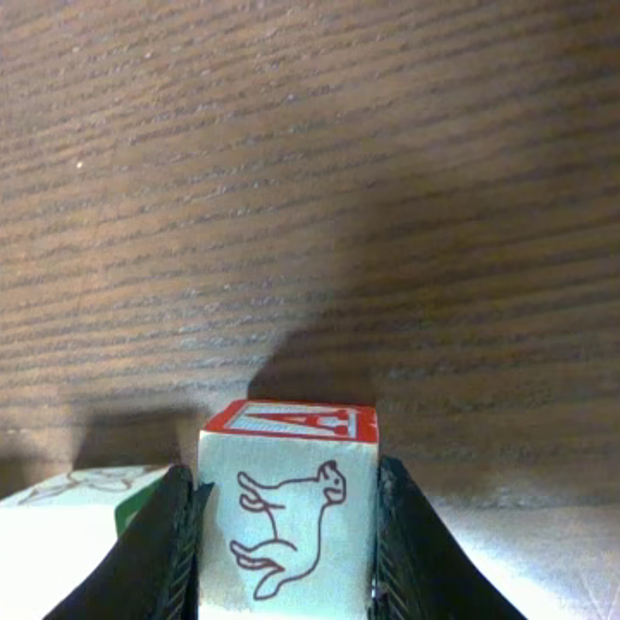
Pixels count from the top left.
Operator: In gripper coordinates, how is the animal block located at <50, 531> offset from the fingertips?
Robot: 42 millimetres left, 11 millimetres down and 5 millimetres forward
